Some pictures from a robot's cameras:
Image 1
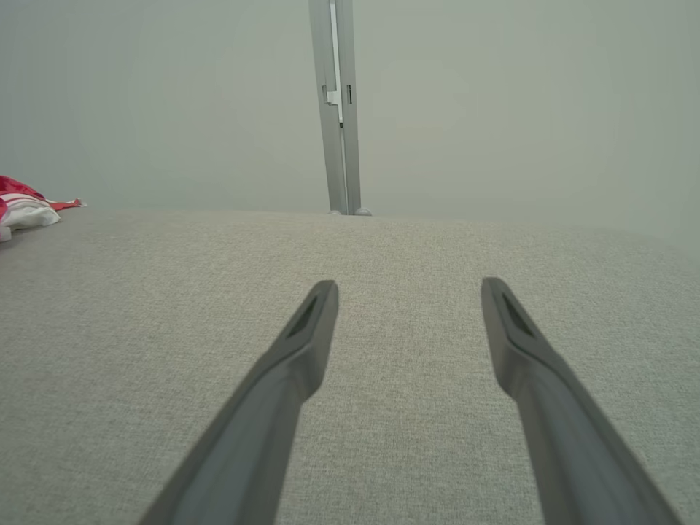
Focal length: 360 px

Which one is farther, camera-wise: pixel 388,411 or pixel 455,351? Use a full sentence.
Checking pixel 388,411 against pixel 455,351, the farther from the camera turns out to be pixel 455,351.
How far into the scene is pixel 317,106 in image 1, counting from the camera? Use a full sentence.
Measured from the camera, pixel 317,106 in image 1 is 73.6 cm away.
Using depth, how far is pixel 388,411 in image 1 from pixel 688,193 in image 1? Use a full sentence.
Taking depth into account, pixel 388,411 in image 1 and pixel 688,193 in image 1 are 85.6 cm apart.
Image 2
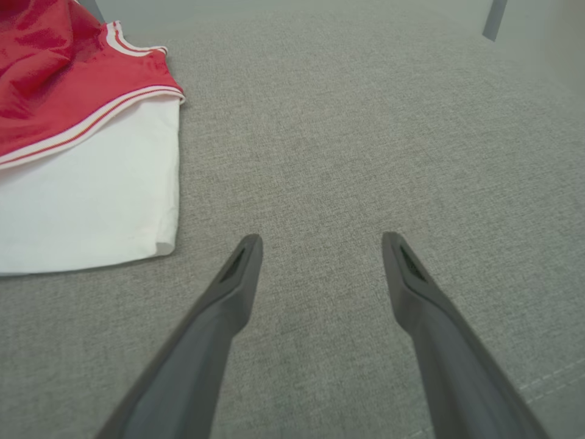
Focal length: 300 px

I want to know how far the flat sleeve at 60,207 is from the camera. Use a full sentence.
The flat sleeve at 60,207 is at a depth of 16.8 cm.
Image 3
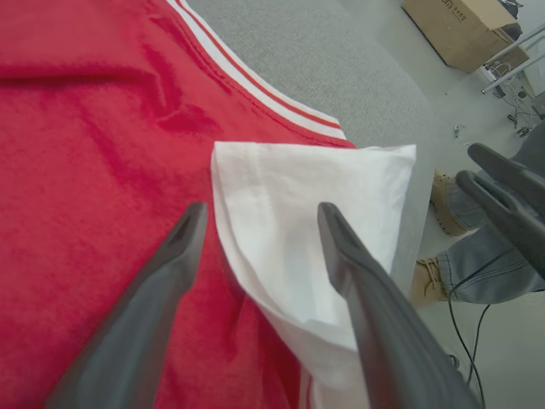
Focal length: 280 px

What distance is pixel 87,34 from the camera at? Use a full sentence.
From the viewpoint of this photo, pixel 87,34 is 11.9 cm away.
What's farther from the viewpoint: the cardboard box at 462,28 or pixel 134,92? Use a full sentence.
Ranking the cardboard box at 462,28 and pixel 134,92 by depth, the farther comes out as the cardboard box at 462,28.
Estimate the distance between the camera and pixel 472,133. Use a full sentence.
The distance from the camera to pixel 472,133 is 140.9 cm.
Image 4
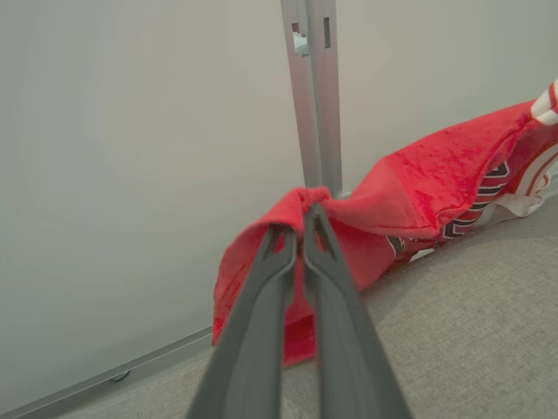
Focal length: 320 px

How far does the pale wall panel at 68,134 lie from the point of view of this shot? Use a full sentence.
The camera depth at the pale wall panel at 68,134 is 32.9 cm.
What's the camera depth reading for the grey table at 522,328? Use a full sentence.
The z-distance from the camera to the grey table at 522,328 is 17.9 cm.
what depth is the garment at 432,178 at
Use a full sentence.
The picture puts the garment at 432,178 at a depth of 18.4 cm.
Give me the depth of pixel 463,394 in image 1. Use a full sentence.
The camera depth at pixel 463,394 in image 1 is 23.2 cm.
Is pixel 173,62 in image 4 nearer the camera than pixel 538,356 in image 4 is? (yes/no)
No
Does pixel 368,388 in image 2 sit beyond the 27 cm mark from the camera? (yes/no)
No
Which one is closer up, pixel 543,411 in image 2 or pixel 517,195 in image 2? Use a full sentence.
When pixel 543,411 in image 2 and pixel 517,195 in image 2 are compared by distance to the camera, the closer is pixel 543,411 in image 2.
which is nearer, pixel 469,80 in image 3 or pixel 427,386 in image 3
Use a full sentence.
Of pixel 469,80 in image 3 and pixel 427,386 in image 3, nearest the camera position is pixel 427,386 in image 3.
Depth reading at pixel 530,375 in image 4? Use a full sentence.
The depth of pixel 530,375 in image 4 is 15.5 cm.
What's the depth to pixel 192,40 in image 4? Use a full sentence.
Pixel 192,40 in image 4 appears at a camera distance of 32.3 cm.
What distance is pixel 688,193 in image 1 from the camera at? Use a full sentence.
Relative to the camera, pixel 688,193 in image 1 sits at a depth of 66.6 cm.
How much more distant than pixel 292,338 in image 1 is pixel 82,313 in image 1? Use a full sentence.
Pixel 82,313 in image 1 sits deeper in the scene than pixel 292,338 in image 1, by 24.5 cm.
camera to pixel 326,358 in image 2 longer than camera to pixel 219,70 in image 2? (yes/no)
No
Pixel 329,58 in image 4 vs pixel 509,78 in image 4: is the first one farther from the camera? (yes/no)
No
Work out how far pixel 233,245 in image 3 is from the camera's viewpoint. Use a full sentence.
Pixel 233,245 in image 3 lies at roughly 11.4 cm from the camera.
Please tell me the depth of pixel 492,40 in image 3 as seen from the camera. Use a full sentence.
Pixel 492,40 in image 3 sits 160.8 cm from the camera.
